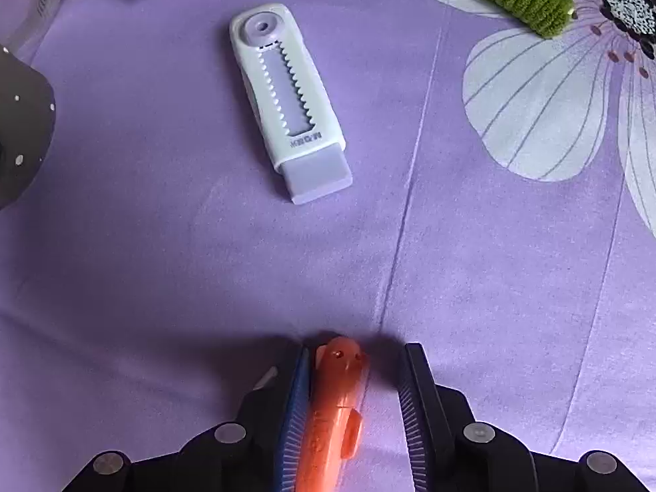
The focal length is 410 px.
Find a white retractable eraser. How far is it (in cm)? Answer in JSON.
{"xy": [286, 101], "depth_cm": 12.7}
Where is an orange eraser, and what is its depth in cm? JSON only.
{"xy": [329, 447], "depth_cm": 11.1}
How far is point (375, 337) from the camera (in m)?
0.130
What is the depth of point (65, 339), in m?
0.128
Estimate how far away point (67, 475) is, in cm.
12.1
